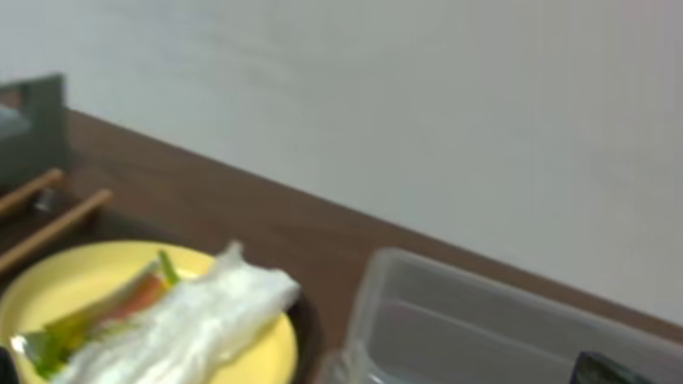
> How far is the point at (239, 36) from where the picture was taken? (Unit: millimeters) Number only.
607
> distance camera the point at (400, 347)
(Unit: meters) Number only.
0.376
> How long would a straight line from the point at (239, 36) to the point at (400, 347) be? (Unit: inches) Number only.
15.4
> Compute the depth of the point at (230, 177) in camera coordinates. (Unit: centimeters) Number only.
62.7
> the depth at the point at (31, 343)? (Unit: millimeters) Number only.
298
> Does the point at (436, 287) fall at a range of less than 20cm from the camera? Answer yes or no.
No.
